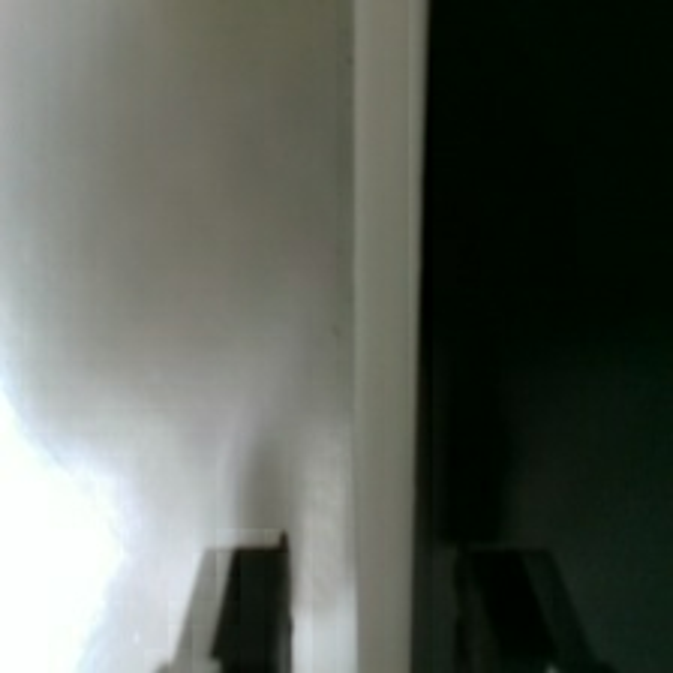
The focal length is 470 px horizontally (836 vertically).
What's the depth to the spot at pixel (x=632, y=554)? Around 8.5 cm.
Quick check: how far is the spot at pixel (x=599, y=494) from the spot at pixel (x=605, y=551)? About 0.7 cm apart.
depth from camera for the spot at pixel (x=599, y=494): It's 8.2 cm away.
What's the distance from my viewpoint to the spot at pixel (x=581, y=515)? It's roughly 8.3 cm from the lens.
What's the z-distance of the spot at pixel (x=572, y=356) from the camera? The depth is 7.7 cm.
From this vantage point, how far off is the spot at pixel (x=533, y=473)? Approximately 8.1 cm.
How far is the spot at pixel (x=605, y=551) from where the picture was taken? I'd estimate 8.4 cm.
